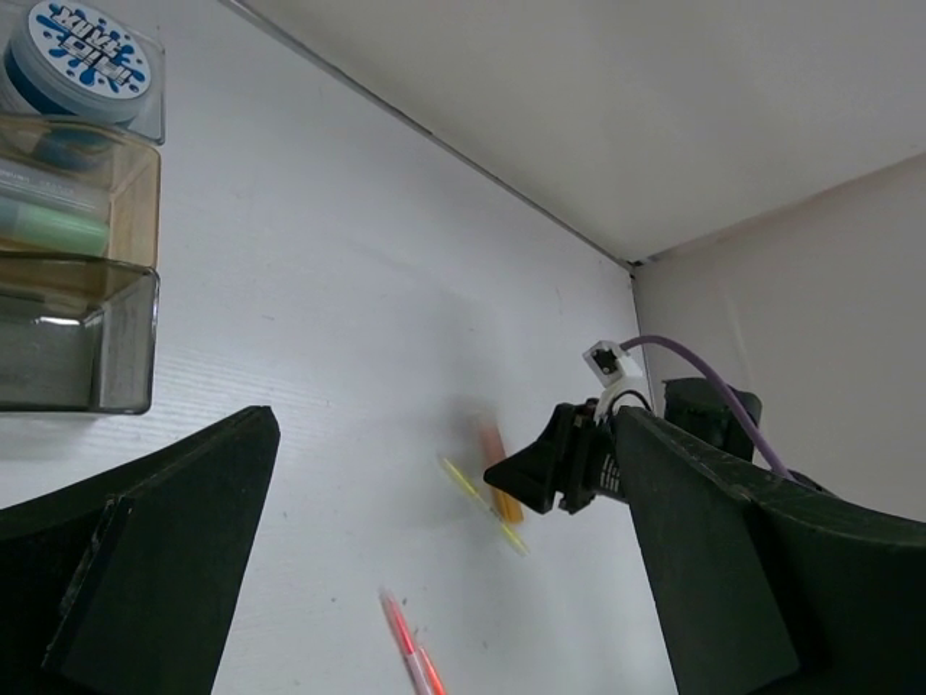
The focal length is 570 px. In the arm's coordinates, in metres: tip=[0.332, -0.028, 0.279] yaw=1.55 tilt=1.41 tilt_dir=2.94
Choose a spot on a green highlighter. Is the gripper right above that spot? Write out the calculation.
Green highlighter: pixel (26, 223)
Where the gripper would land: (102, 523)
Gap right in the image ≈ -0.082 m
Gap up in the image ≈ 0.147 m
Image right, in the arm's axes = (cos(yaw), sin(yaw)) = (cos(1.55), sin(1.55)) = (0.021, 1.000)
Image up, in the arm's axes = (-sin(yaw), cos(yaw)) = (-1.000, 0.021)
Move = gap right * image right + gap up * image up = -0.082 * (0.021, 1.000) + 0.147 * (-1.000, 0.021) = (-0.149, -0.079) m
New position = tip + move = (0.332, -0.028) + (-0.149, -0.079) = (0.183, -0.107) m
Distance to move = sqrt((-0.149)^2 + (-0.079)^2) = 0.169 m
Lined up (within 0.02 m)? 0.169 >= 0.02, so no
